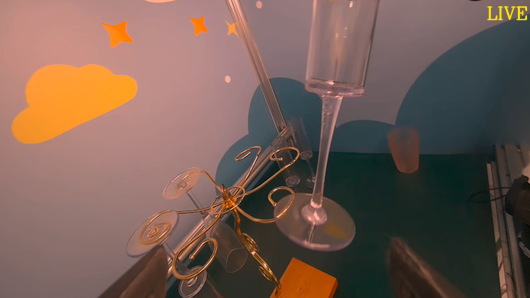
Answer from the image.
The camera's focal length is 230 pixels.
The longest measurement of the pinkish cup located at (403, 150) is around 13.1 cm.
